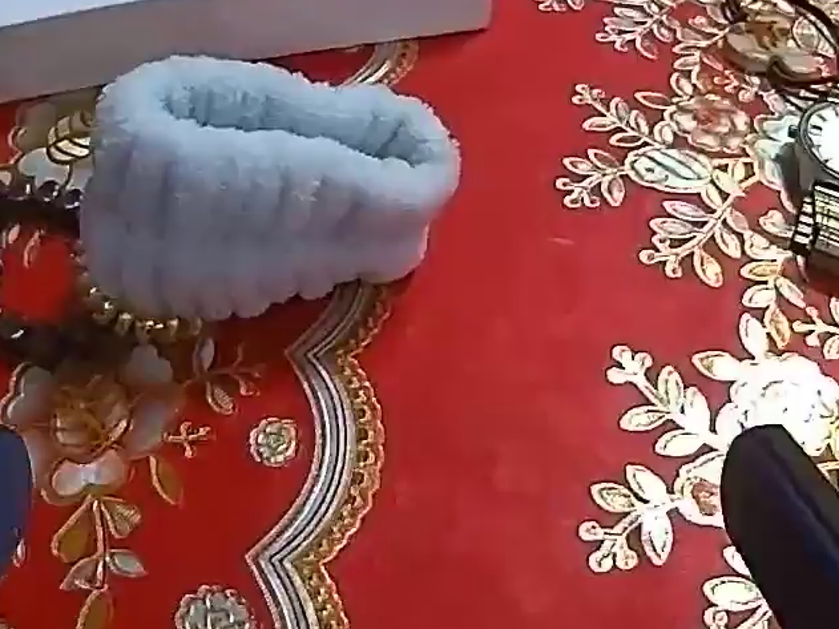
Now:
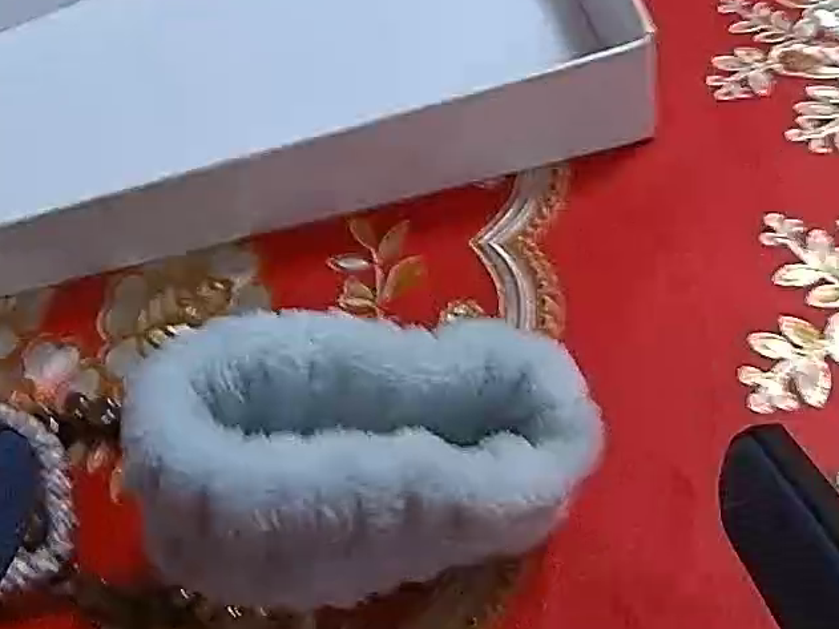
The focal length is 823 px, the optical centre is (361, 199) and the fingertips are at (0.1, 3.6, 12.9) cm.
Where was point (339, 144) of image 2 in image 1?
out of view
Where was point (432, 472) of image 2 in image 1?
[341, 162]
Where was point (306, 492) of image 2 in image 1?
[247, 162]
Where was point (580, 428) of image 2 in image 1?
[445, 157]
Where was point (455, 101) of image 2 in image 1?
out of view
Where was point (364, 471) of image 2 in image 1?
[291, 153]
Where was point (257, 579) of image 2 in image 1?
[193, 256]
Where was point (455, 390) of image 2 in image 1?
[351, 124]
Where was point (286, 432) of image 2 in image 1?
[229, 127]
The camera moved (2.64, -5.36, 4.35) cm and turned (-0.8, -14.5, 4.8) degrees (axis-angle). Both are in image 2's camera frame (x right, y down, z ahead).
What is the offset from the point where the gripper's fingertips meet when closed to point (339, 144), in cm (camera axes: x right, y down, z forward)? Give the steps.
In image 1: out of view, so can't triangulate
Depth ≈ 21.3 cm
Right of the camera = (x - centre x) * depth / focal length = (339 - 361) * 21.3 / 823 = -0.6 cm
Down from the camera = (y - centre y) * depth / focal length = (144 - 199) * 21.3 / 823 = -1.4 cm
From the fingertips = (right, down, depth) - fingertips = (-0.6, -1.4, 21.3) - (0.1, 3.6, 12.9) = (-0.7, -5.0, 8.4) cm
Is that point where the fingertips would close? no
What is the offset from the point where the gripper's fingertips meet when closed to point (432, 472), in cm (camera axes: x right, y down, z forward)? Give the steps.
In image 1: (341, 162)
Lens distortion: small
Without the rotation = (341, 162) rotated by (0.8, 14.5, -4.8) degrees = (549, 142)
Parallax in y = 142 - 472 = -330 px
Pixels from centre = 142 - 199 = -57 px
Depth = (focal length * move down - pixels from centre * move ahead) / parallax = (823 * (-5.36) - (-57) * 4.35) / (-330) = (-4411.28 - (-247.95)) / (-330) = -4163.33 / (-330) = 12.6 cm
Right of the camera ≈ 1.1 cm
Down from the camera ≈ 4.4 cm
From the fingertips = (right, down, depth) - fingertips = (1.1, 4.4, 12.6) - (0.1, 3.6, 12.9) = (1.0, 0.8, -0.3) cm
Is that point where the fingertips would close? yes
